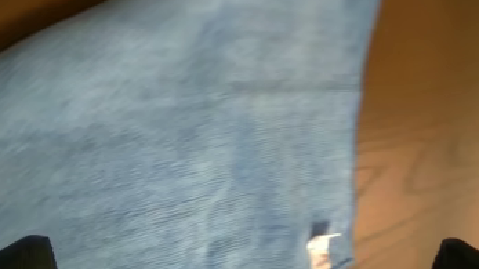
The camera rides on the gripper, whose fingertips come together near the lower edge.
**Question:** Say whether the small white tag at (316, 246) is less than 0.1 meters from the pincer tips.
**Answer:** No

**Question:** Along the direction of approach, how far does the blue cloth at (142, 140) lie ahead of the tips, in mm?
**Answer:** Around 130 millimeters to go.

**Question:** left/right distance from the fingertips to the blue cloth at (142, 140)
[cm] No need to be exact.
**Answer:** Best guess: 5 centimeters to the left.

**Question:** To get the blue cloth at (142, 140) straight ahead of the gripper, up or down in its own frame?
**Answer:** In gripper coordinates, the vertical direction toward the blue cloth at (142, 140) is down.

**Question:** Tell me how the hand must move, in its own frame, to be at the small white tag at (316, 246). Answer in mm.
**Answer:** Shift 59 millimeters to the right, 176 millimeters down and 187 millimeters forward.

